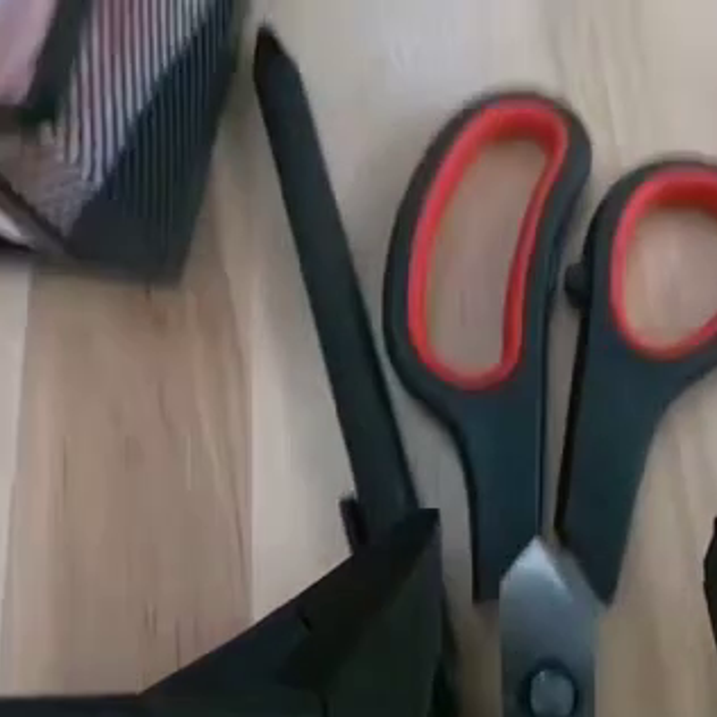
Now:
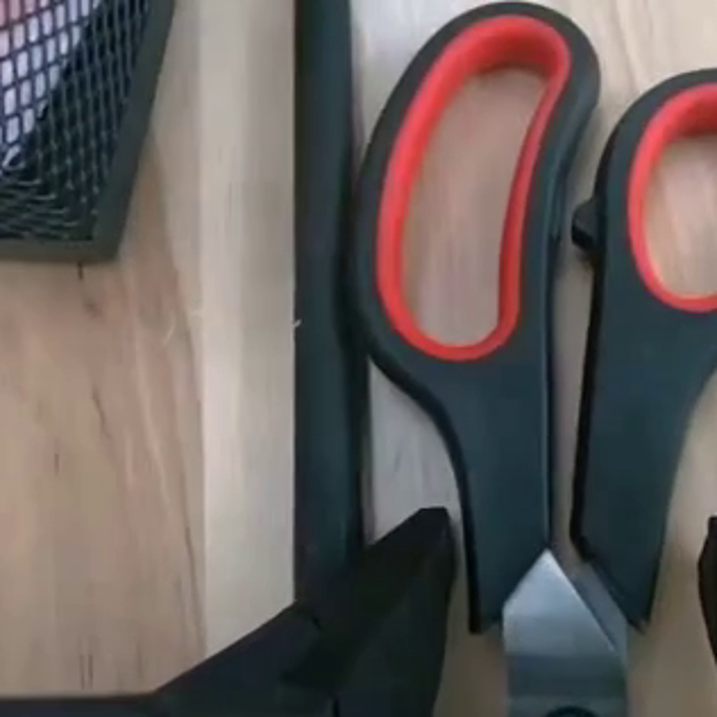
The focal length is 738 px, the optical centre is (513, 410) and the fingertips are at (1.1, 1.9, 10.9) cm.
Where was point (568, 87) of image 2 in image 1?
[566, 163]
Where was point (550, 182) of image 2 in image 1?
[548, 241]
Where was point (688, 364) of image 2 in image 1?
[654, 396]
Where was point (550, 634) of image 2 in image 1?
[535, 604]
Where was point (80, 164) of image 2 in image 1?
[153, 198]
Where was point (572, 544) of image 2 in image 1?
[557, 537]
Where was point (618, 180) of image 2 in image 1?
[603, 243]
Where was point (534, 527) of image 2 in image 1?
[526, 524]
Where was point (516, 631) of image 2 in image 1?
[508, 600]
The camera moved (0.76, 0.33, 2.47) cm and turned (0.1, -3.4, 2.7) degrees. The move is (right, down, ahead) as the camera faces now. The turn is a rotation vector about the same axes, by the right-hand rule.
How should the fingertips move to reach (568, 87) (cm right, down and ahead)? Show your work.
In image 1: (566, 163)
Lens distortion: small
Without the rotation = (566, 163) rotated by (-0.1, 3.4, -2.7) degrees = (598, 160)
Shift in y = 160 - 87 = 73 px
Pixels from centre = 160 - 410 = -250 px
Depth = (focal length * move down - pixels from centre * move ahead) / shift = (738 * 0.33 - (-250) * 2.47) / 73 = (243.54 - (-617.5)) / 73 = 861.04 / 73 = 11.8 cm
Right of the camera = (x - centre x) * depth / focal length = (568 - 513) * 11.8 / 738 = 0.9 cm
Down from the camera = (y - centre y) * depth / focal length = (87 - 410) * 11.8 / 738 = -5.2 cm
Offset = (right, down, depth) - fingertips = (0.9, -5.2, 11.8) - (1.1, 1.9, 10.9) = (-0.2, -7.1, 0.9) cm
Is that point where the fingertips would close? no
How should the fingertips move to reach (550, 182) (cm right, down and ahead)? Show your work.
In image 1: (548, 241)
Lens distortion: small
Without the rotation = (548, 241) rotated by (-0.1, 3.4, -2.7) degrees = (584, 239)
Shift in y = 239 - 182 = 57 px
Pixels from centre = 239 - 410 = -171 px
Depth = (focal length * move down - pixels from centre * move ahead) / shift = (738 * 0.33 - (-171) * 2.47) / 57 = (243.54 - (-422.37)) / 57 = 665.91 / 57 = 11.7 cm
Right of the camera = (x - centre x) * depth / focal length = (550 - 513) * 11.7 / 738 = 0.6 cm
Down from the camera = (y - centre y) * depth / focal length = (182 - 410) * 11.7 / 738 = -3.6 cm
Offset = (right, down, depth) - fingertips = (0.6, -3.6, 11.7) - (1.1, 1.9, 10.9) = (-0.5, -5.5, 0.8) cm
Is that point where the fingertips would close? no
